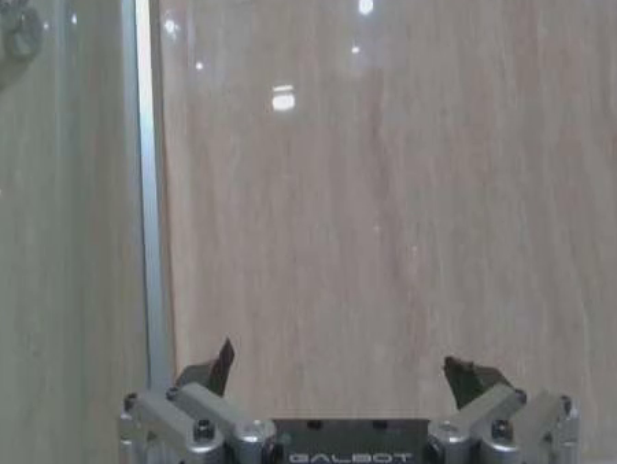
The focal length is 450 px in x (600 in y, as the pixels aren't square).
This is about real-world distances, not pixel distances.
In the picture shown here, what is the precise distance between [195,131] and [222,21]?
15.7cm

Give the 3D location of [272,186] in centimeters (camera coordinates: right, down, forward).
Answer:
(-6.0, -5.5, 71.8)

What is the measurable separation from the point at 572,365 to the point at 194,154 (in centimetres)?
64.8

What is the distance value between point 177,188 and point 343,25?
1.147 feet

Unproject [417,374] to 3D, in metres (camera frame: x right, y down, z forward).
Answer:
(0.164, 0.161, 0.667)

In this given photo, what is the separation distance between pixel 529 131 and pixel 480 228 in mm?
158

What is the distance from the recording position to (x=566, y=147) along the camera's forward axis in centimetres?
73.0

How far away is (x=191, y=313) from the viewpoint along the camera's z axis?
68.1cm

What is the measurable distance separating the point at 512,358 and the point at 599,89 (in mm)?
386

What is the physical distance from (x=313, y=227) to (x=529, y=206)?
357 mm

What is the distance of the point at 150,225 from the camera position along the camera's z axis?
0.68 metres

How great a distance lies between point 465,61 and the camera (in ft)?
2.48

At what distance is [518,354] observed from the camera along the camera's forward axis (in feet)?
2.22

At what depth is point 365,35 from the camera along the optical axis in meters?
0.76

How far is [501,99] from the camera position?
74.5 centimetres

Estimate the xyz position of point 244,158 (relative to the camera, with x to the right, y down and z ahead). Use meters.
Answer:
(-0.105, -0.089, 0.726)

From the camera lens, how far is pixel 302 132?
0.73 m

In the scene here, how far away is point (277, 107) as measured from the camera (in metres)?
0.74
